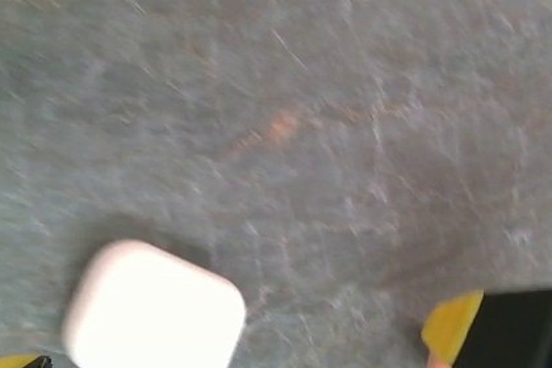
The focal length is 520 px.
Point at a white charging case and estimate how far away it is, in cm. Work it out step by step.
Location: (153, 323)
Edge pixels: (77, 292), (233, 354)
Size in the image = sqrt((233 - 77)^2 + (354 - 292)^2) = 168 px
True size: about 5.9 cm
Distance from the camera = focal length * true size / size in the image = 520 * 5.9 / 168 = 18.3 cm
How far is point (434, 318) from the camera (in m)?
0.247
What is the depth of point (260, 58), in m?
0.229
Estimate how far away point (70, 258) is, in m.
0.173
